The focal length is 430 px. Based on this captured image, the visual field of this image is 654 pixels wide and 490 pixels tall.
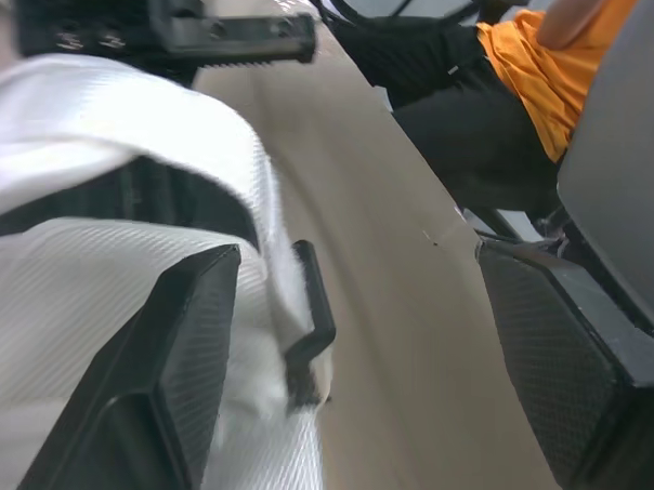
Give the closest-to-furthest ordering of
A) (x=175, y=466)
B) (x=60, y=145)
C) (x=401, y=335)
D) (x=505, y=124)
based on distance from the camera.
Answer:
(x=175, y=466) < (x=60, y=145) < (x=401, y=335) < (x=505, y=124)

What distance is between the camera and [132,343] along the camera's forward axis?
0.064 metres

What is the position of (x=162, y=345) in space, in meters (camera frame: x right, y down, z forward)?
(-0.024, 0.015, 0.063)

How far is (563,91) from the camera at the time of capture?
790mm

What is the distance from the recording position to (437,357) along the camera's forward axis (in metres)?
0.178

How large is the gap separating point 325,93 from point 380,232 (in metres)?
0.112

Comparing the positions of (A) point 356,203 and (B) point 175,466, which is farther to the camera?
(A) point 356,203

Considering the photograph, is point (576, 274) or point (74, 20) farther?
point (74, 20)

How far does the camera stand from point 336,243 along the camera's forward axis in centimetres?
19.9

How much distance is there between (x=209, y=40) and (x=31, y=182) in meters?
0.072

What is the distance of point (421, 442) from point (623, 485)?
99mm

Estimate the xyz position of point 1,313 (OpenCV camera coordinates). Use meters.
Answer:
(-0.070, 0.015, 0.091)

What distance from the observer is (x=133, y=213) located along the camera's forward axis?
0.108 m

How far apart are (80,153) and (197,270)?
0.051 metres

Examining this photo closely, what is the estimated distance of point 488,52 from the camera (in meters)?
0.883

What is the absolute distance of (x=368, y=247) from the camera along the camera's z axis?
20.4cm

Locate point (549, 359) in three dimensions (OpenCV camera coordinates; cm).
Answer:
(3.8, 2.0, 7.3)

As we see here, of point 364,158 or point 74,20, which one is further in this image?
point 364,158

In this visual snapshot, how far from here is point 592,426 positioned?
0.063m

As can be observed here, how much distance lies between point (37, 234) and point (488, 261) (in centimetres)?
10.5

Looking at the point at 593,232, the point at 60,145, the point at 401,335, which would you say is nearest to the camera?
the point at 60,145

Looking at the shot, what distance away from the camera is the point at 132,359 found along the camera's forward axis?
0.062 meters

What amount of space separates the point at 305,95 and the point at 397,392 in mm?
184
